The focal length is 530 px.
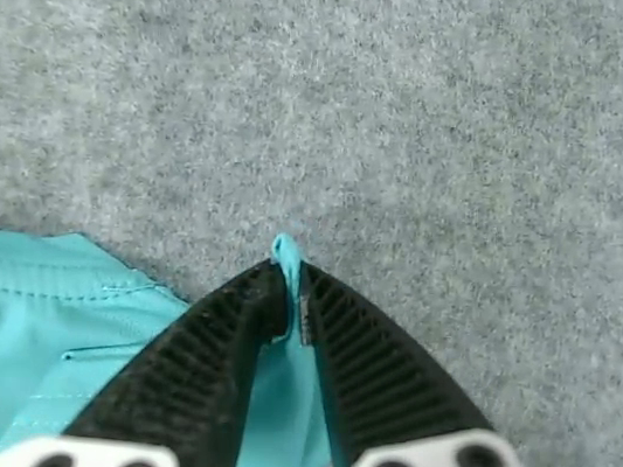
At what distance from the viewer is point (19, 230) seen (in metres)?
0.153

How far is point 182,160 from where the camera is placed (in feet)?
0.539

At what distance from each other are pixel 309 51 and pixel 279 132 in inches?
1.16

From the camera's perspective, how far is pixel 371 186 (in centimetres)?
17.8

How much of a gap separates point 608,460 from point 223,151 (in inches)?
6.75

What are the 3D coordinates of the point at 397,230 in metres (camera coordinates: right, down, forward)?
(0.029, -0.001, 0.179)

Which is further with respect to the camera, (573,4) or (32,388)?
(573,4)

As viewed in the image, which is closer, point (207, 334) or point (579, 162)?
point (207, 334)

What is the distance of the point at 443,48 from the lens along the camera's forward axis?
0.610 feet

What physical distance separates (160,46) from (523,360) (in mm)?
159

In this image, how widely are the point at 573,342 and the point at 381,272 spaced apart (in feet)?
0.247

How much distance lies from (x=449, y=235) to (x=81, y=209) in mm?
119

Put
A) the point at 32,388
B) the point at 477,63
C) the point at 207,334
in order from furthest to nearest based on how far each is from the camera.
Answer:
the point at 477,63
the point at 32,388
the point at 207,334

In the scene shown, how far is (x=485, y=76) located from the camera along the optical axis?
18.9cm

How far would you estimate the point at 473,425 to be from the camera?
85 millimetres

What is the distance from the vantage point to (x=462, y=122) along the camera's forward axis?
0.186 m

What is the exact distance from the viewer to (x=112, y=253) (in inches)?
6.22

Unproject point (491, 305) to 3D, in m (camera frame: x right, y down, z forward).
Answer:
(0.062, 0.025, 0.185)

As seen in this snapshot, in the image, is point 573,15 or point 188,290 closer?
point 188,290

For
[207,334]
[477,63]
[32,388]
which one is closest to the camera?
[207,334]

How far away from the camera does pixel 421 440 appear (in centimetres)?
8.1

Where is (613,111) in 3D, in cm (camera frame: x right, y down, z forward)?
(11.3, -4.6, 20.0)

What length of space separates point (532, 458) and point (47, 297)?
0.164 metres
